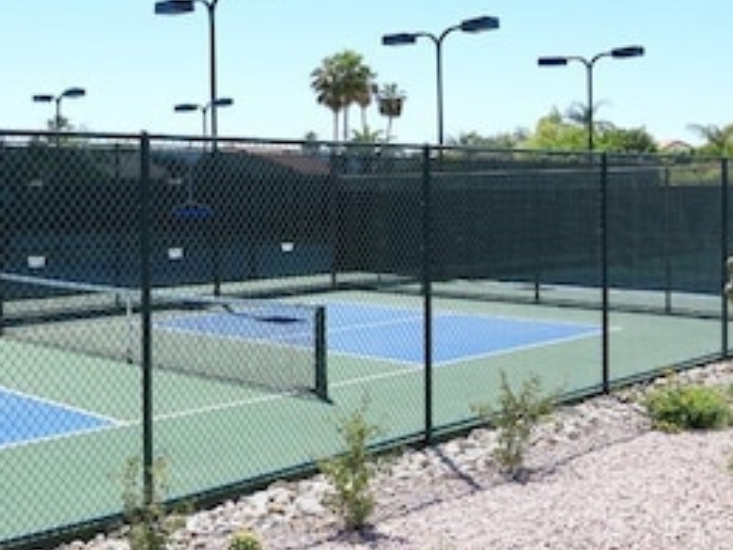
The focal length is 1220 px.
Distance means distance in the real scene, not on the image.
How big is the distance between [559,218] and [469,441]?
47.3 ft

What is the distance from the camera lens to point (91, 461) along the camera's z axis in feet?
30.8

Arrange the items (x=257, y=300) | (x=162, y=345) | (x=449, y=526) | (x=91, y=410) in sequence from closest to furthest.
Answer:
(x=449, y=526), (x=91, y=410), (x=162, y=345), (x=257, y=300)

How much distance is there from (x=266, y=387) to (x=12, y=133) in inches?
272

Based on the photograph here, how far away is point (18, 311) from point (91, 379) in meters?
5.42

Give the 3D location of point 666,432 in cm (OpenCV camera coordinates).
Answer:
(239, 126, 1021)

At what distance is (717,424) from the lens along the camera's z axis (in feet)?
34.0

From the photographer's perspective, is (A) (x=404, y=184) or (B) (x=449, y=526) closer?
(B) (x=449, y=526)

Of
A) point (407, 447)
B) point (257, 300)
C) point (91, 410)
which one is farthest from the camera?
point (257, 300)

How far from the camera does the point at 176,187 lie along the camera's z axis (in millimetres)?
22076

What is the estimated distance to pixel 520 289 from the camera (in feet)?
78.0

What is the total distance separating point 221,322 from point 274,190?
8.08 metres

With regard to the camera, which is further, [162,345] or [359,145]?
[162,345]

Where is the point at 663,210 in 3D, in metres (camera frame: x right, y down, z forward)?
(5.35, -1.20, 22.76)

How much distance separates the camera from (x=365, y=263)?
2610cm

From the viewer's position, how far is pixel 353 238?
1038 inches

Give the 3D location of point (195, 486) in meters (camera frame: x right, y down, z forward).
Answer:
(-1.17, 1.44, 8.31)

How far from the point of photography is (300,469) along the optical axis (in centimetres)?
860

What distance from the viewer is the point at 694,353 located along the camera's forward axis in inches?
618

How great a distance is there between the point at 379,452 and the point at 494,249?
15.3 meters

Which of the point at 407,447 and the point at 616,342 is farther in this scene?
the point at 616,342

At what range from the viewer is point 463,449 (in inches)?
374

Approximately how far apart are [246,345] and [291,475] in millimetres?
5265
